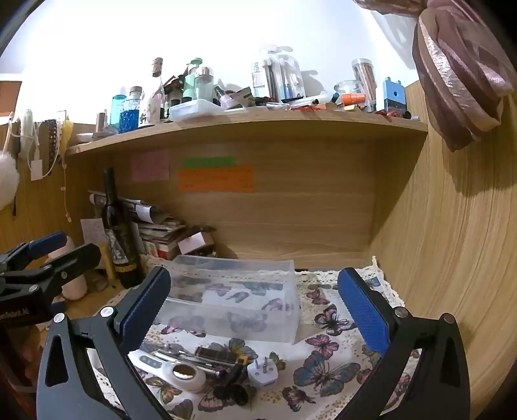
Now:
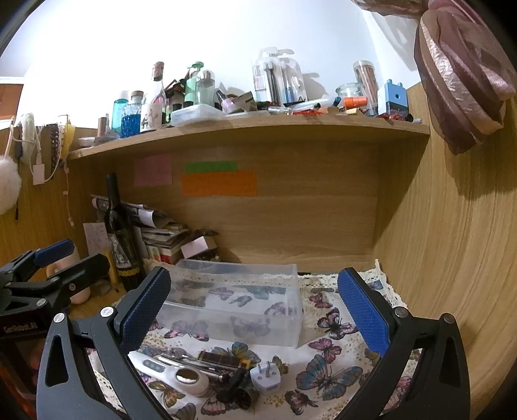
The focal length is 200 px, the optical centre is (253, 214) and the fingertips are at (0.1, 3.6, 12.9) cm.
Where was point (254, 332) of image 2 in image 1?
[251, 328]
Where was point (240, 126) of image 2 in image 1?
[238, 121]
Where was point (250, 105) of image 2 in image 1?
[248, 100]
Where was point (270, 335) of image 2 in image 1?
[267, 331]
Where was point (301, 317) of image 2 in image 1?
[298, 313]
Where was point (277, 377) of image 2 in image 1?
[275, 373]
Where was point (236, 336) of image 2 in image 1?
[233, 332]
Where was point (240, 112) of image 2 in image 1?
[238, 108]
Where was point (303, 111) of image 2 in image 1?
[301, 107]
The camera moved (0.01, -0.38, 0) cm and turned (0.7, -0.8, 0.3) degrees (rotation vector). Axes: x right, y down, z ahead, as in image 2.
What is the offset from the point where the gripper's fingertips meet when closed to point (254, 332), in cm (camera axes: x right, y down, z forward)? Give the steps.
Same point in image 1: (251, 328)
Lens distortion: too large to triangulate
Depth by eye ≈ 26.8 cm
Right of the camera ≈ 0.1 cm
Down from the camera ≈ 18.1 cm
Offset = (right, down, depth) - fingertips = (0.1, 18.1, 26.8) - (0.1, 3.6, 12.9) = (0.0, 14.5, 13.9) cm
Is that point where the fingertips would close? no
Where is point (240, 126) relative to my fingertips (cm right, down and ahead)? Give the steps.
Same point in image 1: (238, 121)
Lens distortion: small
Without the rotation = (238, 121) rotated by (-0.7, 0.8, -0.3) degrees = (240, 124)
Parallax in y = 124 - 126 = -2 px, too small to triangulate
Depth by eye ≈ 25.5 cm
Right of the camera ≈ -1.8 cm
Down from the camera ≈ -12.1 cm
Offset = (right, down, depth) - fingertips = (-1.8, -12.1, 25.5) - (0.1, 3.6, 12.9) = (-1.9, -15.7, 12.6) cm
Is that point where the fingertips would close? no
